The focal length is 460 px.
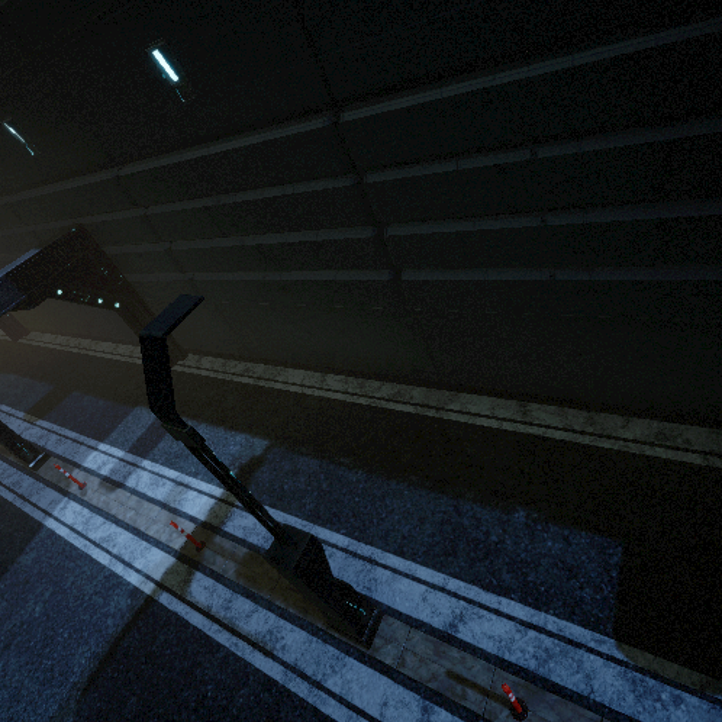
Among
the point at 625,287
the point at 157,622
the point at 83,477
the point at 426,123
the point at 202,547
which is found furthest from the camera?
the point at 83,477

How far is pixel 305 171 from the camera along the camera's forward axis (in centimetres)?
729

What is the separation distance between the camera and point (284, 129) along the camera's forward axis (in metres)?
6.94

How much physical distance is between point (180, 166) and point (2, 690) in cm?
1001

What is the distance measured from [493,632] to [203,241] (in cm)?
907

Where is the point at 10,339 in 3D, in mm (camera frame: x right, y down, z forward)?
(-16489, -1089, 22240)

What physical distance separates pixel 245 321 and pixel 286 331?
1.33m

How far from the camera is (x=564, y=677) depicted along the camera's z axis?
6.06 metres

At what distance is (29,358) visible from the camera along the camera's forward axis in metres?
19.7

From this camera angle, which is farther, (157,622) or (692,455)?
(157,622)

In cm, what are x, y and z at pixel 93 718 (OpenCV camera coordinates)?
(-422, 561, 797)

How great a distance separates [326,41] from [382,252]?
326 cm

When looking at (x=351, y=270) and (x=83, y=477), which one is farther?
(x=83, y=477)

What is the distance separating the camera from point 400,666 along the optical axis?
6794 mm

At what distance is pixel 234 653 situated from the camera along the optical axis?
7.83m

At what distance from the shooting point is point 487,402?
30.8ft

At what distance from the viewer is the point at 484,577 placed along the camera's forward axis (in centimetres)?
718

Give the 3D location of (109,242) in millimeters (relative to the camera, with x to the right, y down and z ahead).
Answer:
(-6587, -3146, 12095)

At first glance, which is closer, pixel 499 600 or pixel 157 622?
pixel 499 600

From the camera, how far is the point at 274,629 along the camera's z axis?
7848mm

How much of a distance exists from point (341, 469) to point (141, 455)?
19.4 ft

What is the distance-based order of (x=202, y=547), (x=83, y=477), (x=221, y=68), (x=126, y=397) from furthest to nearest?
(x=126, y=397)
(x=83, y=477)
(x=202, y=547)
(x=221, y=68)

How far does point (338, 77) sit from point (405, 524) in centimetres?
710
